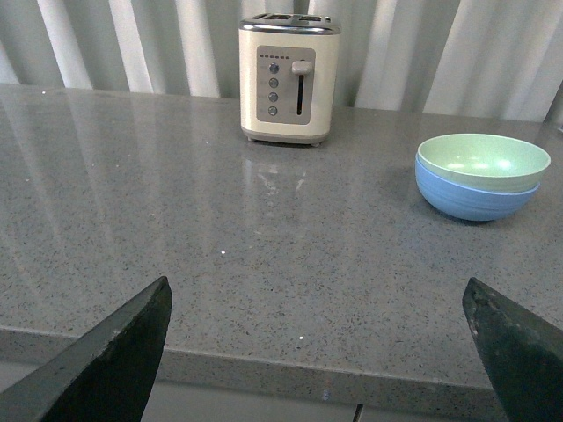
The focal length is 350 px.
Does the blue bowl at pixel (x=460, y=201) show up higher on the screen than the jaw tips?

Yes

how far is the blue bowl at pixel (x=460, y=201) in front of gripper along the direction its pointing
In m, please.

0.251 m

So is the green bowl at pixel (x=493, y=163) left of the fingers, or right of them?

Right

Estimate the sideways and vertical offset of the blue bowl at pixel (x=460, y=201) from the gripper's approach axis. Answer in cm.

Right 18.2 cm, down 10.3 cm

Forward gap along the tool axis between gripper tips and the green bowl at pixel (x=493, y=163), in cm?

33.5 cm

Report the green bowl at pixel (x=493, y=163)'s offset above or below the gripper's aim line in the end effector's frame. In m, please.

Down 0.092 m

